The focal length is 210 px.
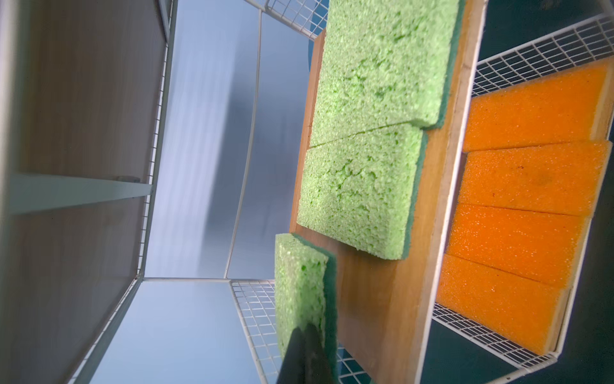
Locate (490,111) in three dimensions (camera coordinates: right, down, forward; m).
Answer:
(0.246, -0.125, 0.282)

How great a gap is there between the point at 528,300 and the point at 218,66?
1.678ft

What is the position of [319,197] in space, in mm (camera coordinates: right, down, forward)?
(14, -12, 186)

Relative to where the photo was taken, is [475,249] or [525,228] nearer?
[525,228]

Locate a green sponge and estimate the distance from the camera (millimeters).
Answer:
(299, 282), 87 millimeters

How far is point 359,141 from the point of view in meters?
0.146

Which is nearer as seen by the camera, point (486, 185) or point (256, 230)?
point (486, 185)

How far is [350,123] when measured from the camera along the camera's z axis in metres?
0.157

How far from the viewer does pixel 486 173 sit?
0.277 m

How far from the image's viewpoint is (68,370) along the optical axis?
11.0 cm

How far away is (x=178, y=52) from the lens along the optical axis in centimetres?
33.2

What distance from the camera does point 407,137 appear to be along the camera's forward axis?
0.116 meters

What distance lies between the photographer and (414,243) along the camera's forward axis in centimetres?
12.5

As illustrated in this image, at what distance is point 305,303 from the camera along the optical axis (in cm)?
8.7

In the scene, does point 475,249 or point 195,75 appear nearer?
point 475,249

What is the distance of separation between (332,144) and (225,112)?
0.271 metres

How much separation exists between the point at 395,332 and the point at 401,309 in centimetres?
1.4

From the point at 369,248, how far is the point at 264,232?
303 millimetres
